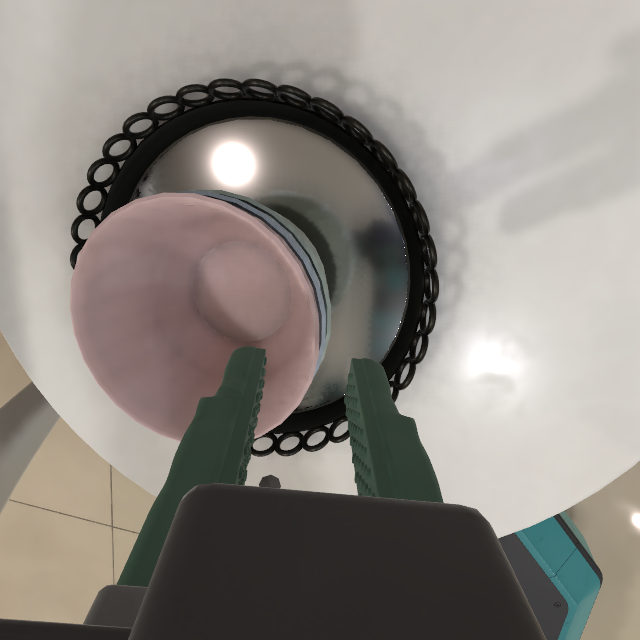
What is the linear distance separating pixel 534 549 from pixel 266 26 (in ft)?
2.169

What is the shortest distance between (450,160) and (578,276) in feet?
0.298

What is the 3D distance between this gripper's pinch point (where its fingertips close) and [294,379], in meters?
0.050

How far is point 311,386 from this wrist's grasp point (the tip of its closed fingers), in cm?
13.4

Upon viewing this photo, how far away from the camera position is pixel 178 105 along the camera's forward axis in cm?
24.7

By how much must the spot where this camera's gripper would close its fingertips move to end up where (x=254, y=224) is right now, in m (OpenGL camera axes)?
(-0.020, 0.055, -0.012)

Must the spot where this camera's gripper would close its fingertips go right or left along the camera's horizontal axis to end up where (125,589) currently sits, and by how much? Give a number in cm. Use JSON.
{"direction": "left", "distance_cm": 2.3}

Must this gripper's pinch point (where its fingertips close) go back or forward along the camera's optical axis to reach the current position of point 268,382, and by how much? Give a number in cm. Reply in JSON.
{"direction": "forward", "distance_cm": 7.3}

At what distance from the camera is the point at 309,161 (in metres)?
0.259

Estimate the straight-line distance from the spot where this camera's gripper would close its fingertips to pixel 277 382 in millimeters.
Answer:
68

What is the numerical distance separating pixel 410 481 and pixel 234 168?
21.4 centimetres

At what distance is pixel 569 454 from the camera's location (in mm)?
284

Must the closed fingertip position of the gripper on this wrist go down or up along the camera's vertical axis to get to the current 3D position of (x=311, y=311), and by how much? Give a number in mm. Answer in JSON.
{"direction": "up", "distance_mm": 22}

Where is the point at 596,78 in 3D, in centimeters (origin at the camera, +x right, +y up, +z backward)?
(12.9, 11.3, -22.6)

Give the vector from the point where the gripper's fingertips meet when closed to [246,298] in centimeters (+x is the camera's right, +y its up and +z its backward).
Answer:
(-3.4, 3.0, -9.0)

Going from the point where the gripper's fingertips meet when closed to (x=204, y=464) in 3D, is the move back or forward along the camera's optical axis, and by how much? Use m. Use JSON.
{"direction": "back", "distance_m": 0.067}

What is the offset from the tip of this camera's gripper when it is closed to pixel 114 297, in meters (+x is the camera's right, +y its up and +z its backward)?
(-0.091, 0.030, -0.058)

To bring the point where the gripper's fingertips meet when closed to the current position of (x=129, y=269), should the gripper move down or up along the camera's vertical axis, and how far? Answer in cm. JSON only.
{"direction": "up", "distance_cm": 4.3}

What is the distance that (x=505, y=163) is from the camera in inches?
9.62

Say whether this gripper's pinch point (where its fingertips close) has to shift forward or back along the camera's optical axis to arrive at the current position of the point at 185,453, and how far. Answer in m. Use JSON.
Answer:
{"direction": "back", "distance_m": 0.064}
